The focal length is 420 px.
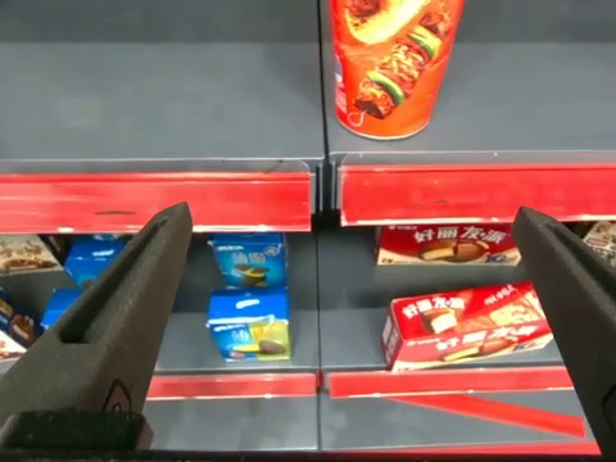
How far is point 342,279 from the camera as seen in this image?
0.654 metres

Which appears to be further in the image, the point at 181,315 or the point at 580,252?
the point at 181,315

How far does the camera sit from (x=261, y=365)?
1.867 feet

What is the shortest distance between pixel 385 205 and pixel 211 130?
0.413ft

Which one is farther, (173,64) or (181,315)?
(181,315)

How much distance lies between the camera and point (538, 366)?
0.568 m

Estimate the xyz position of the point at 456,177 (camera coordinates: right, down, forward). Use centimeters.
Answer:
(9.3, -3.3, 26.0)

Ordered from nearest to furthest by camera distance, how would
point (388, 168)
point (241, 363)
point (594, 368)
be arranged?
1. point (594, 368)
2. point (388, 168)
3. point (241, 363)

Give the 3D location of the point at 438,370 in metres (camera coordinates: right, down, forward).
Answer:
(0.180, 0.193, 0.572)

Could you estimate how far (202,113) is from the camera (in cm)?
29.2

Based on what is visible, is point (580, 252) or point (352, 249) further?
point (352, 249)

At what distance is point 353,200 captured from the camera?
26.8 centimetres

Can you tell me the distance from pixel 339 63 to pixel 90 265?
447mm

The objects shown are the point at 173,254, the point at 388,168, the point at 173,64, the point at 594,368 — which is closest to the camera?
the point at 594,368

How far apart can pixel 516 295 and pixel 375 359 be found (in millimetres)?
205

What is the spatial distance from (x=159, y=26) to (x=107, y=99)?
103 mm

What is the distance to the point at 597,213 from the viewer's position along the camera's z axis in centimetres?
26.9

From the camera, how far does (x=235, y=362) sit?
1.871 ft

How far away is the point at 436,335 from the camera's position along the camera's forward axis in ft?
1.646

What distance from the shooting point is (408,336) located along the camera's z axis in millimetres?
502

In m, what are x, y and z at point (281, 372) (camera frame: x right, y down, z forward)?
(-0.035, 0.193, 0.573)

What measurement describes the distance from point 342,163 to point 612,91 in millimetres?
209

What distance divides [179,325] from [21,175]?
1.239ft
